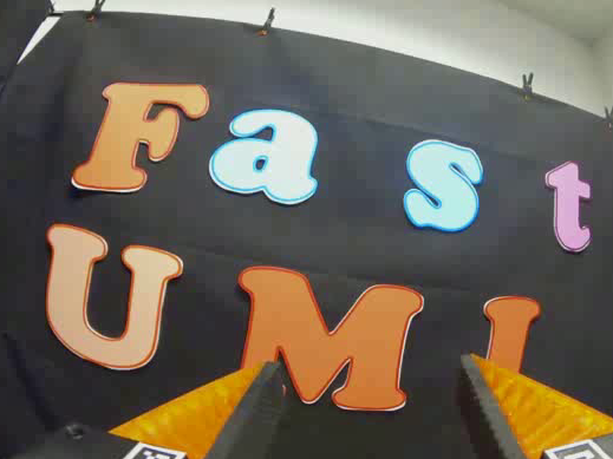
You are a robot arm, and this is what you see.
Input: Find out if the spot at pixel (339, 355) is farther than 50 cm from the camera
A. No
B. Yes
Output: B
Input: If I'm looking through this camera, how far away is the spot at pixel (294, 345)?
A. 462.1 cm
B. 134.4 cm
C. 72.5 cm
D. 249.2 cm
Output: C
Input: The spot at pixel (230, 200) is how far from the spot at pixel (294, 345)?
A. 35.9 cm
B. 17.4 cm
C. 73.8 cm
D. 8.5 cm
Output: A
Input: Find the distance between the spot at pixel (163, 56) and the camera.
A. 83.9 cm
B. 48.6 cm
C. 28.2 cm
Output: A
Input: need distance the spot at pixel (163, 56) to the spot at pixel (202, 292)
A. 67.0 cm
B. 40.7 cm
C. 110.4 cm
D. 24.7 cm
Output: A
